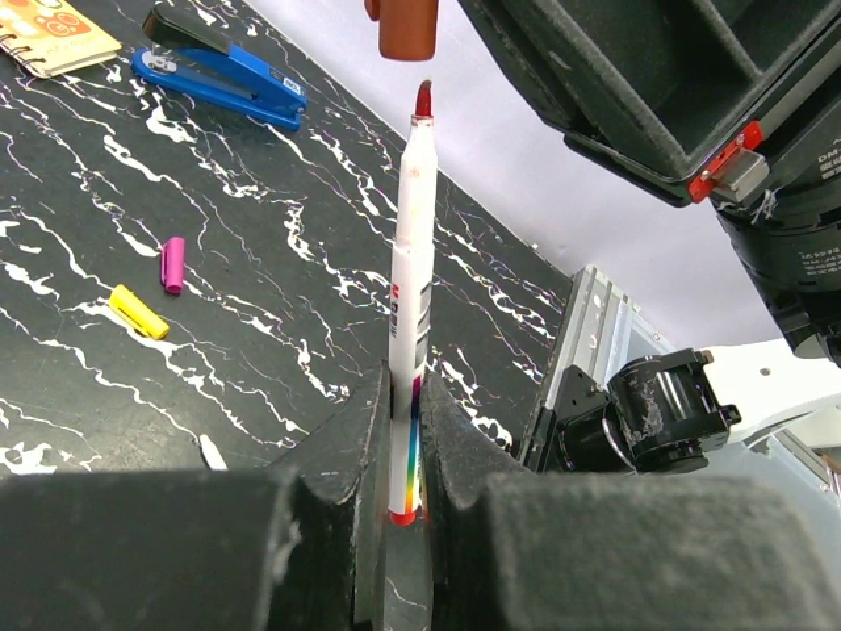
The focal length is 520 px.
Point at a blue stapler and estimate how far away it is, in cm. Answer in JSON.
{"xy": [217, 72], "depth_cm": 45.7}
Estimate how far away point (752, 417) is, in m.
0.359
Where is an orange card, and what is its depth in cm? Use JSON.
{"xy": [53, 34], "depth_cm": 40.5}
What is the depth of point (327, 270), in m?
0.445
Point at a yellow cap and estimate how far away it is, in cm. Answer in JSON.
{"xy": [138, 312], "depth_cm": 33.0}
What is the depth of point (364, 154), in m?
0.558
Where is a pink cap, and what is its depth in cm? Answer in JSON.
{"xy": [172, 263], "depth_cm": 35.9}
